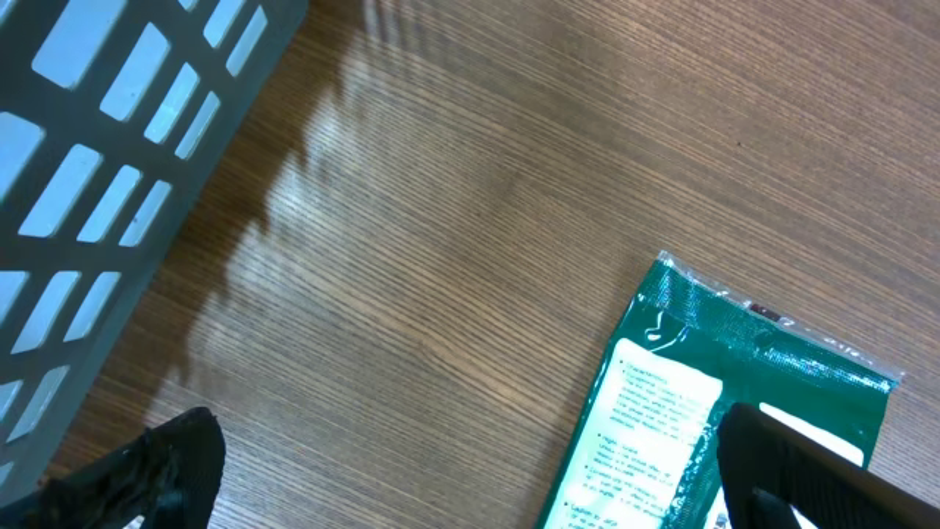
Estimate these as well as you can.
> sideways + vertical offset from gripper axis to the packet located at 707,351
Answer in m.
right by 0.115; down by 0.067
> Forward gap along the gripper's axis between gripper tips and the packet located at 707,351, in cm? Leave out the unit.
11.8
